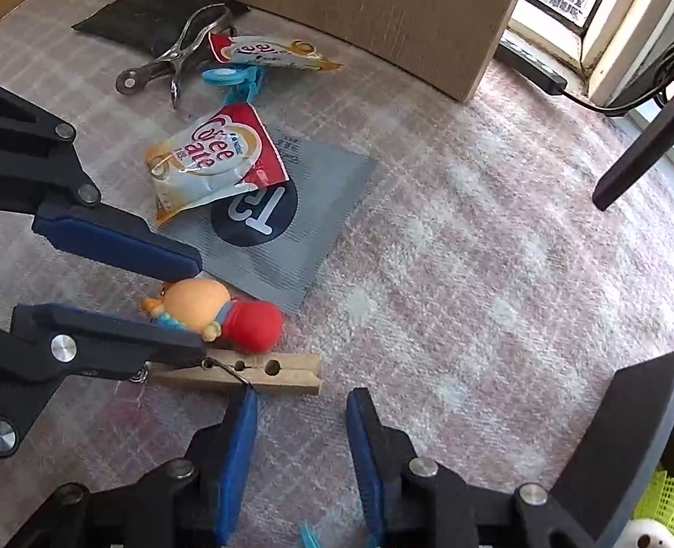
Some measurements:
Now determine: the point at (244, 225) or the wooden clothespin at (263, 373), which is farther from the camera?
The point at (244, 225).

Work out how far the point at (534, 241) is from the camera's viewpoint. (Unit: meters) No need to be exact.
It's about 0.16 m away.

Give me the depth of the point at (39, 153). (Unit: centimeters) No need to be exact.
Somewhere near 9 cm.

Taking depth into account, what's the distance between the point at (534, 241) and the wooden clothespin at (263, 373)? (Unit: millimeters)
My estimate is 134 mm.

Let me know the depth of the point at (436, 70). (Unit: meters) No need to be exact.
Around 0.18 m.

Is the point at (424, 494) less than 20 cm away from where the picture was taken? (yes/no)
yes

